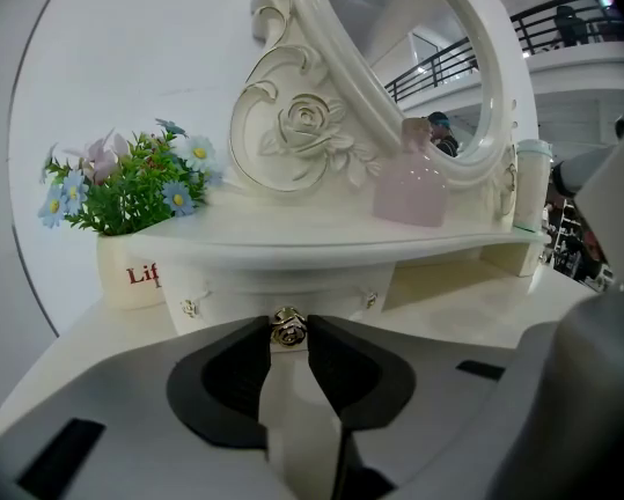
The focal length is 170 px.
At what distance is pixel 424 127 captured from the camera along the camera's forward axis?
5.28 inches

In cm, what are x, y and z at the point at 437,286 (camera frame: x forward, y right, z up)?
(22.4, 17.6, -5.4)

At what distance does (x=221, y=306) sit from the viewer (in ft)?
0.343

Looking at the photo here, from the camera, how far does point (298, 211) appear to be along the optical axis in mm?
174

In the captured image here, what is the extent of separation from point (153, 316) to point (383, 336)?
18.7cm

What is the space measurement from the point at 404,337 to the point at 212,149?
0.202 metres

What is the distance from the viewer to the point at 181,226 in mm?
105

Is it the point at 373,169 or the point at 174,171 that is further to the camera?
the point at 373,169

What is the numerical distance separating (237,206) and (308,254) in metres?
0.139

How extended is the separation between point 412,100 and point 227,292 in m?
0.351

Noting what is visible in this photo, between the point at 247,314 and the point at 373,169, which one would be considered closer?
the point at 247,314

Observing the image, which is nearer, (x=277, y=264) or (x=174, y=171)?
(x=277, y=264)

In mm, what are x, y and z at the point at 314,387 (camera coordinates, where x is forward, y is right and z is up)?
(103, 4, -92)

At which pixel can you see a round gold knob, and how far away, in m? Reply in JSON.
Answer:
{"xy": [290, 330], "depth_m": 0.102}

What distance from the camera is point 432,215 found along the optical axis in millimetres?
153

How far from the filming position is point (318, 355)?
0.093 m

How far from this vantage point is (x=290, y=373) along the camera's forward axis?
0.359ft

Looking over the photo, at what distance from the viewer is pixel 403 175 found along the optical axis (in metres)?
0.146

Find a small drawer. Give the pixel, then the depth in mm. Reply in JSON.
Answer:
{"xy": [252, 288], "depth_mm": 108}
